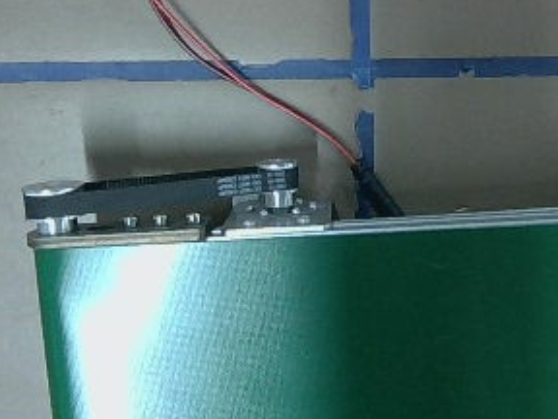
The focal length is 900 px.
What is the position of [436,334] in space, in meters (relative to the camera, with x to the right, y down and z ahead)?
(0.071, 0.056, 0.403)

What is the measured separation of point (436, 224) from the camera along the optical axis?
396mm

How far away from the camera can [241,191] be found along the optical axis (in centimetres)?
41.9

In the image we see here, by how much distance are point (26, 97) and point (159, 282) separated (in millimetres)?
134

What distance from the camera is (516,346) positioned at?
1.319 feet

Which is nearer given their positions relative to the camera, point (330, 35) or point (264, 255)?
point (264, 255)

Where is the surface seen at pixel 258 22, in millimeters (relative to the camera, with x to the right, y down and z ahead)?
(-10, -95, 449)

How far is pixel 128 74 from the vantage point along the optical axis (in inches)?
18.10

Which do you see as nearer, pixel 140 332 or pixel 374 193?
pixel 140 332

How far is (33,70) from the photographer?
1.517 feet

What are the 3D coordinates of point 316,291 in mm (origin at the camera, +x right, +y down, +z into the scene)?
(17, 36, 401)

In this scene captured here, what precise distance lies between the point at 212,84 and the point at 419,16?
0.111 meters

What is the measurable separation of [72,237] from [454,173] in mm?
194

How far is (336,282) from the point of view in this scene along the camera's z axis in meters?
0.400

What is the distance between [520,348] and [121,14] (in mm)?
253

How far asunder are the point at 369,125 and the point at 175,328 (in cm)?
14.3

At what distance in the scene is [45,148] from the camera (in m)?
0.471

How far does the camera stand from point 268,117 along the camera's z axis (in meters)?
0.460

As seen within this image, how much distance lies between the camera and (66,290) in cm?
40.7

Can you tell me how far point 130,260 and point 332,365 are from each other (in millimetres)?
102
